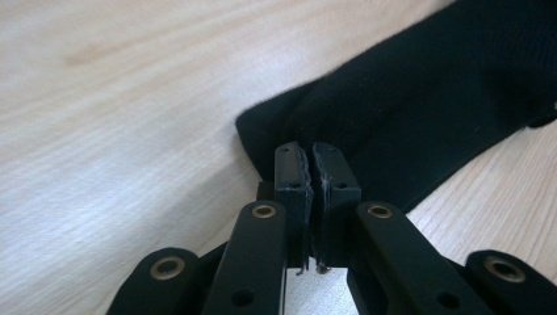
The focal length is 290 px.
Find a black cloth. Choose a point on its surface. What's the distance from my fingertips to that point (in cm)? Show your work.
Where the fingertips would meet: pixel (302, 176), depth ≈ 11.4 cm
Black cloth: pixel (451, 85), depth ≈ 16.3 cm
Ahead = object depth − fingertip depth = 16.3 − 11.4 = 4.9 cm
Right of the fingertips ≈ 9.0 cm
Down from the fingertips ≈ -4.9 cm
Distance = √(ahead² + right² + down²) = √(4.9² + 9.0² + (-4.9)²) = 11.4 cm
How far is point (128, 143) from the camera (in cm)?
12.5
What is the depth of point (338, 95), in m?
0.133
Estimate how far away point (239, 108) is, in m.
0.142
